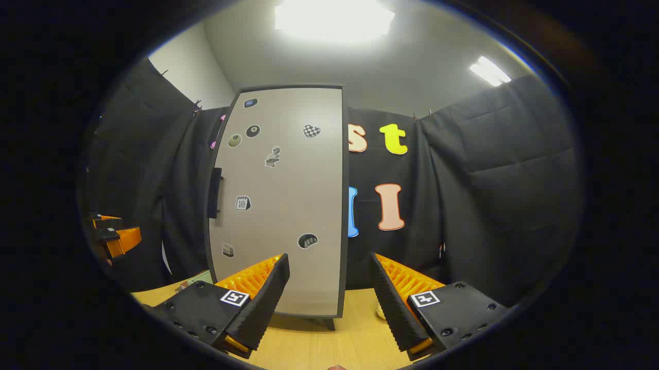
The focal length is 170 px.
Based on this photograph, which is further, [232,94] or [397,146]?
[232,94]

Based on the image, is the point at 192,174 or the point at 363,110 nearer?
the point at 192,174

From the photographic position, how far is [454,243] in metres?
0.604

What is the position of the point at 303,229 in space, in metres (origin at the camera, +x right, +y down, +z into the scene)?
(-0.063, 0.109, 0.372)

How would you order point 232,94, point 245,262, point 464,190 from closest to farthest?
point 245,262
point 464,190
point 232,94

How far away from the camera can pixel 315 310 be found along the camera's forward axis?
12.86 inches

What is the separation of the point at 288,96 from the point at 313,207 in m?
0.392

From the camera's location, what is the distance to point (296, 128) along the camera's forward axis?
0.413m

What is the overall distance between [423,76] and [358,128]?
1.435 meters

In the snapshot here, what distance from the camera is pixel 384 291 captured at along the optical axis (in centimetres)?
9.2

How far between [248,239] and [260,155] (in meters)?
0.247

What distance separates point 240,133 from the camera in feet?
1.304

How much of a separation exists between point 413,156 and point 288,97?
2.896 feet

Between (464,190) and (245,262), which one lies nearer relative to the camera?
(245,262)

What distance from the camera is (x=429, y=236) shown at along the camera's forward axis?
0.749m

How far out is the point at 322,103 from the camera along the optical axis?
43.2 centimetres

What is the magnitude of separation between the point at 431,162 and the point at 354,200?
0.578 m

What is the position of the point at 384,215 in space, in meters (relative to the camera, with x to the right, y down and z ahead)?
(0.349, 0.192, 1.019)

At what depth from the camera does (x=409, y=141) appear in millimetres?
1036

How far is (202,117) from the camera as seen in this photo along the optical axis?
87.8 cm

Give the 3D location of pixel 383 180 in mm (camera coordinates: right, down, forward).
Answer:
(366, -65, 1092)

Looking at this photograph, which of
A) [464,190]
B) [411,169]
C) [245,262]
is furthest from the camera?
[411,169]

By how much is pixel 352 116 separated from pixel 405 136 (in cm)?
46.9
